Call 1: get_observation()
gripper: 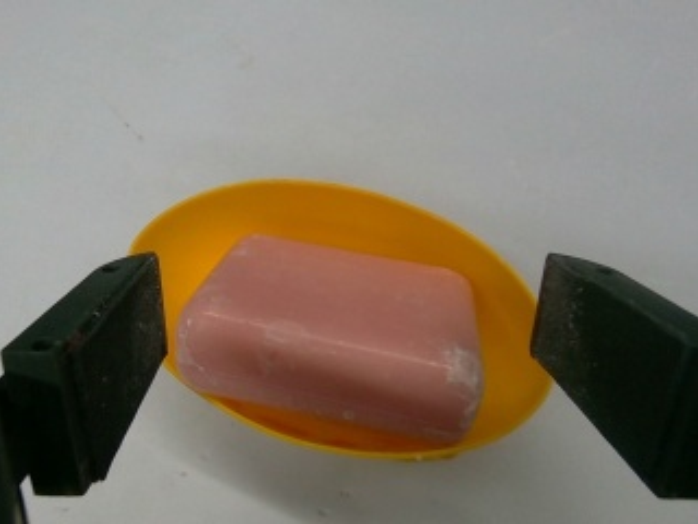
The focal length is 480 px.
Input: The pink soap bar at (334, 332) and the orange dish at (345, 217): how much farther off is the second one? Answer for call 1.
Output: approximately 41mm
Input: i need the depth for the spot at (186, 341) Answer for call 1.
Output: approximately 116mm
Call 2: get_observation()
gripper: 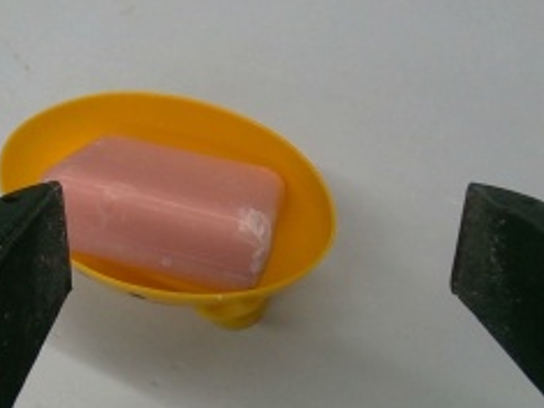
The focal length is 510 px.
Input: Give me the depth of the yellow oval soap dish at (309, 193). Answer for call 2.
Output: approximately 180mm
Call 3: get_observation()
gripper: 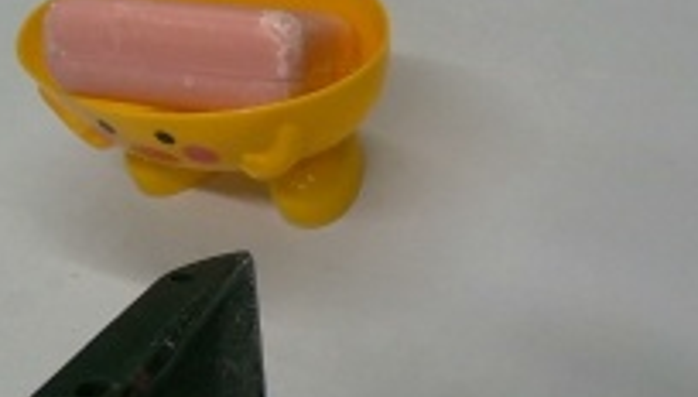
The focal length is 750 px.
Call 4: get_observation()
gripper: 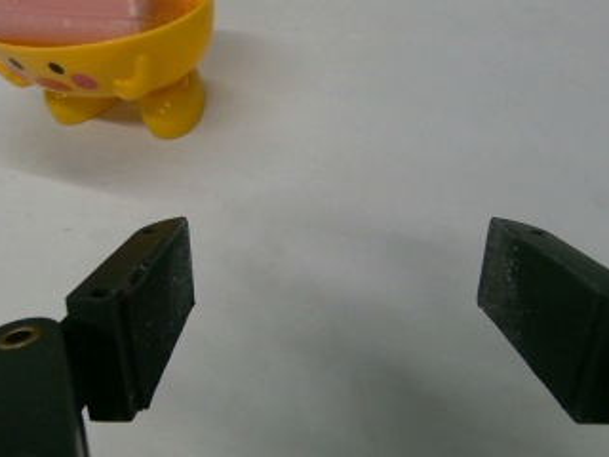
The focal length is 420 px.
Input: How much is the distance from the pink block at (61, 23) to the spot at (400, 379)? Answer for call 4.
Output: approximately 175mm
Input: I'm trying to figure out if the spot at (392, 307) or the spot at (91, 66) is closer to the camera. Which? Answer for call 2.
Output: the spot at (392, 307)
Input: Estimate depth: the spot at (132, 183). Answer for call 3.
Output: approximately 286mm
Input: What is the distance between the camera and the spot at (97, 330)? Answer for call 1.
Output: approximately 68mm
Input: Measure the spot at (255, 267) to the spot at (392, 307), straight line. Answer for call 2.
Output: approximately 80mm
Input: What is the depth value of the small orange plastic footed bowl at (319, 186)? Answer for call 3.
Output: approximately 241mm
